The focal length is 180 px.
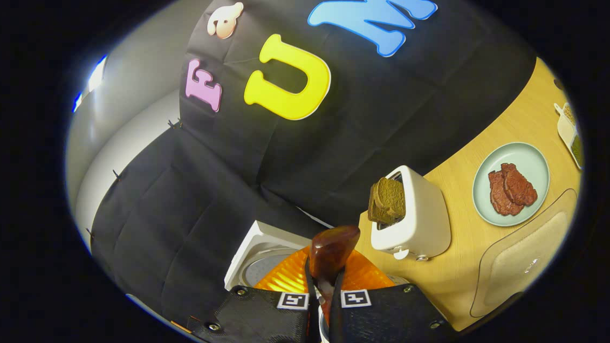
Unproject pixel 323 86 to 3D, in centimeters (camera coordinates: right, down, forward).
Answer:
(5.1, -28.9, 45.9)

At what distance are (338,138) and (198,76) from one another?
0.76m

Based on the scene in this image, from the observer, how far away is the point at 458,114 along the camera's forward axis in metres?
0.32

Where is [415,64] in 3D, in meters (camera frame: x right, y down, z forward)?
(0.281, -0.324, 0.301)

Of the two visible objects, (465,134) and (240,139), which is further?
(240,139)

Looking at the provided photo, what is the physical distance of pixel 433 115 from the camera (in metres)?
0.37

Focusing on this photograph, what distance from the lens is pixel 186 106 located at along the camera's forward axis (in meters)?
0.70

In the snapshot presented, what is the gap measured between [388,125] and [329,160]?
0.26 metres

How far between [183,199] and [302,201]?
2.532ft

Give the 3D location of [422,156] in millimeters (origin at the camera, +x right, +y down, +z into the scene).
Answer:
(375, -55, 464)

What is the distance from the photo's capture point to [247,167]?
76.8 centimetres

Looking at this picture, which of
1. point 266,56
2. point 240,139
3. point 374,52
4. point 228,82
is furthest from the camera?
point 240,139

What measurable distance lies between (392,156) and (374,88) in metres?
0.26

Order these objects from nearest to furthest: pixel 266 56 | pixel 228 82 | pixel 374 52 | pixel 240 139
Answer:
1. pixel 374 52
2. pixel 266 56
3. pixel 228 82
4. pixel 240 139

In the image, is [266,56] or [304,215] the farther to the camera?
[304,215]

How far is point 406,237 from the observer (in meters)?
0.23

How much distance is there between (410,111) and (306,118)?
0.33 meters

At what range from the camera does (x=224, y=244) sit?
2.863 feet

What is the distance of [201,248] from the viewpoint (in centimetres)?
87.5

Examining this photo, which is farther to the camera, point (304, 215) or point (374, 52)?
point (304, 215)

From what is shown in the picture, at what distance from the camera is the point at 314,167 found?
67.1 cm

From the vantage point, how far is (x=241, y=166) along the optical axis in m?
0.77

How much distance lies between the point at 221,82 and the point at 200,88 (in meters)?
0.16
